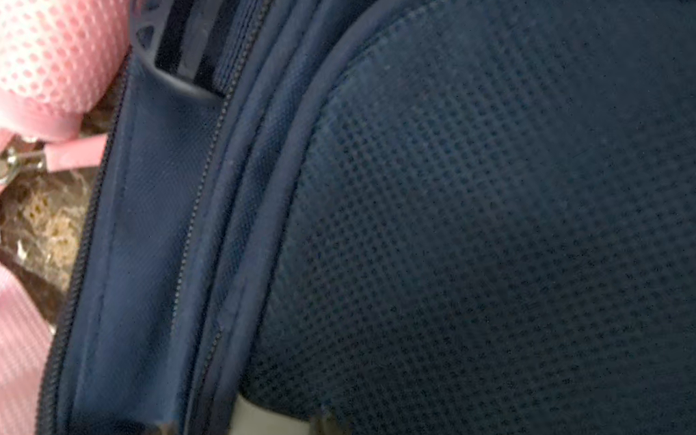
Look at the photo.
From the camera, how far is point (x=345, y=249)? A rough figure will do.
108 mm.
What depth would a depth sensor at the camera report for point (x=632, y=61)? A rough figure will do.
102 mm.
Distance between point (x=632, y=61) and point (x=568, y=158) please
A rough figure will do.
20 mm.
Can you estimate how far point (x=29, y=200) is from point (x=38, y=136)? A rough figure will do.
42 mm.
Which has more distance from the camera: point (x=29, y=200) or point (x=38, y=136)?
Point (x=29, y=200).
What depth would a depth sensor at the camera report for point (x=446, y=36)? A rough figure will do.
101 mm.
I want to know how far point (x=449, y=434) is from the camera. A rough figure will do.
110 mm.
